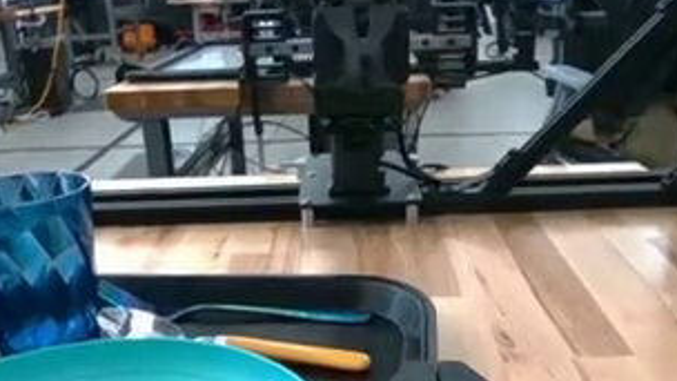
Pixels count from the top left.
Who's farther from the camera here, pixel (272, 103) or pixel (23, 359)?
pixel (272, 103)
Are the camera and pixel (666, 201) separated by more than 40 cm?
yep
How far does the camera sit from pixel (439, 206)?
76.0 cm
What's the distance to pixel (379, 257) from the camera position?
65.8 cm
